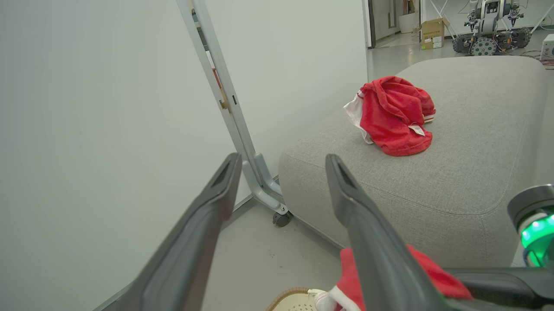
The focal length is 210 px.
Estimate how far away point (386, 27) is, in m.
3.991
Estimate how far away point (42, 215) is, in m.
0.506
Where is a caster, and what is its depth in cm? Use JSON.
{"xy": [281, 219], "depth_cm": 81.8}
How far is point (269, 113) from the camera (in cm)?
91.7
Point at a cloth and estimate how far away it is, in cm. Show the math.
Location: (389, 110)
Edges: (356, 94), (431, 137)
Size in pixels = √((431 − 356)² + (137 − 94)²) = 86 px
Real size ≈ 18.6 cm
Distance from the camera = focal length × real size ÷ size in pixels = 210 × 18.6 ÷ 86 = 45.4 cm
